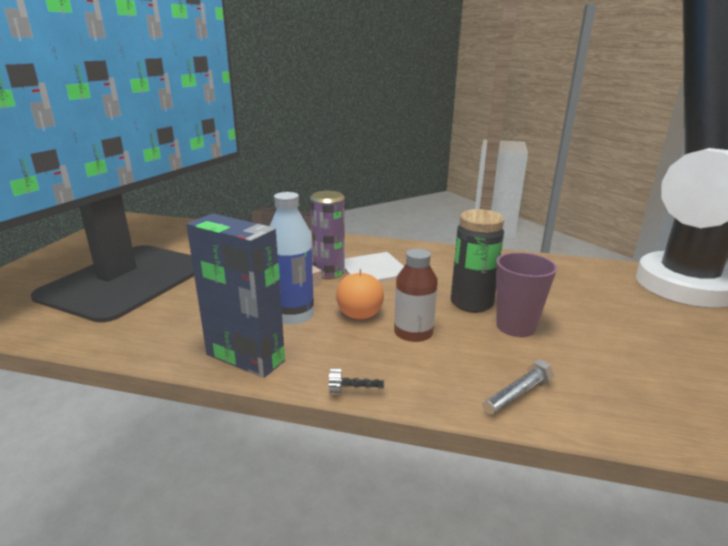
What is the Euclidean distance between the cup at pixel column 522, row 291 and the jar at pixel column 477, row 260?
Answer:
Approximately 7.9cm.
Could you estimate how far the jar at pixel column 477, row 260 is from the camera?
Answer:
Approximately 66.2cm.
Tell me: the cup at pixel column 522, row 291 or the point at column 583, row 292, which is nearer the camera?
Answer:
The cup at pixel column 522, row 291.
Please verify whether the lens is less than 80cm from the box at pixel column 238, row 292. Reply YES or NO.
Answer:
YES.
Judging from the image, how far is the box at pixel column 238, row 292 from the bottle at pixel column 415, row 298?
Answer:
Approximately 21.3cm.
